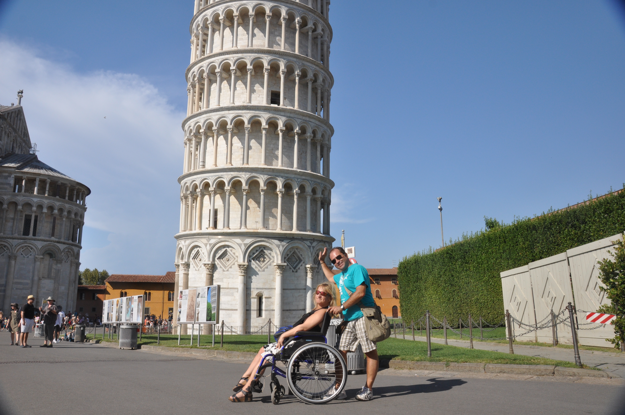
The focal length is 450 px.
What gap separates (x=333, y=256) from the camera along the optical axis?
745 cm

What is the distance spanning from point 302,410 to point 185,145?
35.6 metres

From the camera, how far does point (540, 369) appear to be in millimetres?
9141

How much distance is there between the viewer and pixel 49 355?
47.6 feet

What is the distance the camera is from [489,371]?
9664 mm

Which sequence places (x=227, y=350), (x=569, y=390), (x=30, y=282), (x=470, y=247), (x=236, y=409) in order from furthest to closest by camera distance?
(x=30, y=282) > (x=470, y=247) > (x=227, y=350) > (x=569, y=390) > (x=236, y=409)

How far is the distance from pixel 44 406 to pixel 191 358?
9.74 m

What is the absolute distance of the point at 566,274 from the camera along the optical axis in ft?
54.4

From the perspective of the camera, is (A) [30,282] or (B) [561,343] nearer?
(B) [561,343]

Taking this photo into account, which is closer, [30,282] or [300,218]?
[300,218]

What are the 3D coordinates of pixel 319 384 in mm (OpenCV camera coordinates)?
(104, 2662, 6828)

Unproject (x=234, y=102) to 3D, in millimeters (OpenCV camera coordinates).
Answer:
(-6117, -8273, 35688)

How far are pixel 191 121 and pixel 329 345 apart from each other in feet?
111

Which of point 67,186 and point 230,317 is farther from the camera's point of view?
point 67,186

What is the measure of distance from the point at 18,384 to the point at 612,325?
1605 cm

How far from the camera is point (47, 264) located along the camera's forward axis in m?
56.0

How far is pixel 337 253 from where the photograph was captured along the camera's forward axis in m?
7.39

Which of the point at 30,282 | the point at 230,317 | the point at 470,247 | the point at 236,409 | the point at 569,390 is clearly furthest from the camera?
the point at 30,282

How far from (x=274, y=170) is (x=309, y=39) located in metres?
12.4

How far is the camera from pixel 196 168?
37469 mm

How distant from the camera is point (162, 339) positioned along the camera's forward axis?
2397 centimetres

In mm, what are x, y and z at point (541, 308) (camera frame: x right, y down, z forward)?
(9284, 4112, 18375)

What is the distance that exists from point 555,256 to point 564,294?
1528 mm
